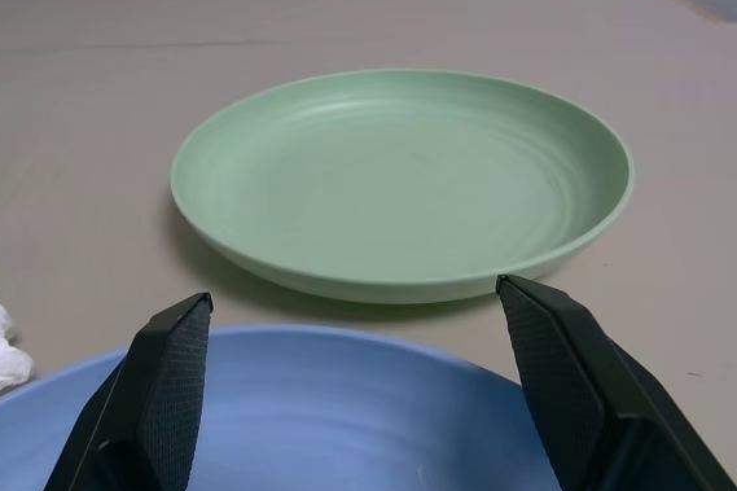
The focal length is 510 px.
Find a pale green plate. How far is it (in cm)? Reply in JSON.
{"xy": [399, 180], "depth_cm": 24.4}
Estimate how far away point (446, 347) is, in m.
0.171
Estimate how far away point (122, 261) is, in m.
0.210
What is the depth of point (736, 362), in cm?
16.2
